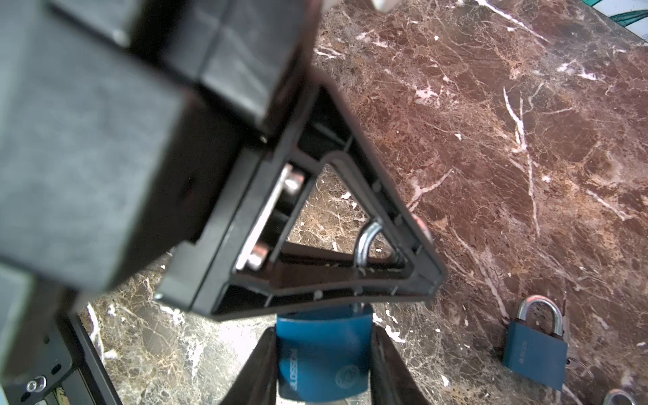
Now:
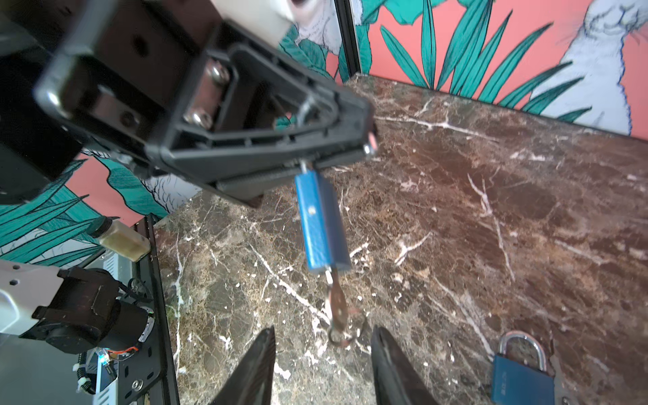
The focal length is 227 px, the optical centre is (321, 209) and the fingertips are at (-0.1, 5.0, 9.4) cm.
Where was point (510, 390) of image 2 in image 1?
[527, 358]
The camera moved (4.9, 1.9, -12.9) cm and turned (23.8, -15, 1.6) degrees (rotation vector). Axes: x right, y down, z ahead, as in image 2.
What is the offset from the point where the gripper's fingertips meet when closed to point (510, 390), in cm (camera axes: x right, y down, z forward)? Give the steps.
Same point in image 1: (527, 358)
Lens distortion: small
With the camera's turn undone = (527, 358) rotated by (-23.8, 15, -1.6) degrees = (963, 740)
Shift in x = 963 - 510 = 453 px
Pixels from centre = 963 - 321 = 642 px
Depth = (focal length * move right - pixels from centre * move ahead) / shift = (227 * 4.9 - 642 * (-12.9)) / 453 = (1112.3 - (-8281.8)) / 453 = 9394.1 / 453 = 20.7 cm
Right of the camera ~ 17.3 cm
Down from the camera ~ 15.5 cm
From the fingertips = (right, down, depth) - fingertips = (17.3, 15.5, 20.7) - (-0.1, 5.0, 9.4) = (17.4, 10.5, 11.3) cm
Between the fingers? no
